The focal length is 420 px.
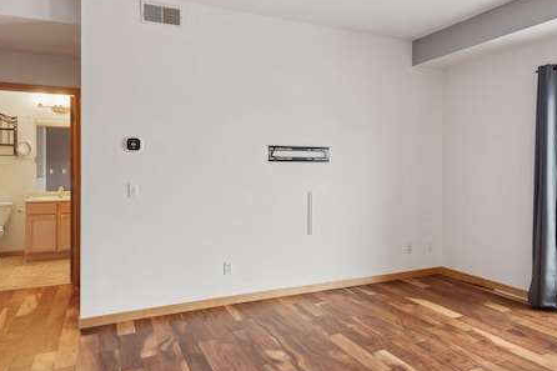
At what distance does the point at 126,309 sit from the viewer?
12.0ft

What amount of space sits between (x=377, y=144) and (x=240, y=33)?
193 cm

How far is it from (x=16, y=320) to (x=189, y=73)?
8.45 ft

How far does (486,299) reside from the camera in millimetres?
4156

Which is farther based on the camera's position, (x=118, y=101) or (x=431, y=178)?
(x=431, y=178)

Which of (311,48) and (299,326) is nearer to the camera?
(299,326)

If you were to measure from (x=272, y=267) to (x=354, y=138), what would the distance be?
1.65 m

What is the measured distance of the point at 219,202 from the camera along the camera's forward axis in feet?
13.0

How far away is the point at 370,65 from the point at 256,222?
2.16 m

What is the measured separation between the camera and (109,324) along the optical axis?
3.58 metres

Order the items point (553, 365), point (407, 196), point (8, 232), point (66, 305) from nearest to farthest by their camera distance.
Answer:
point (553, 365)
point (66, 305)
point (407, 196)
point (8, 232)

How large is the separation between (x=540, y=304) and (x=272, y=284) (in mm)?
2471

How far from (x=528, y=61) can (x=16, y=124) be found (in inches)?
261

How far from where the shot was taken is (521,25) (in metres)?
3.58

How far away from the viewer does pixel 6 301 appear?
13.7 feet

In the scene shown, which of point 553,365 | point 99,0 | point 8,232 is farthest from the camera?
point 8,232

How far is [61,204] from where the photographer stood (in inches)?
238

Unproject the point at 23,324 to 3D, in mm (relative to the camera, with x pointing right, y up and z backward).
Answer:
(-2107, -1142, -3603)

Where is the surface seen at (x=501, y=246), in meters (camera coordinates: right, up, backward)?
(2.36, -0.64, -4.41)

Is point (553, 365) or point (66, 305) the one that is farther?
point (66, 305)

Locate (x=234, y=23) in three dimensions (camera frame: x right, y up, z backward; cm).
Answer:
(-42, 154, -396)

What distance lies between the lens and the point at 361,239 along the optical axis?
468cm

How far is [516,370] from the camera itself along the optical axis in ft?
8.74
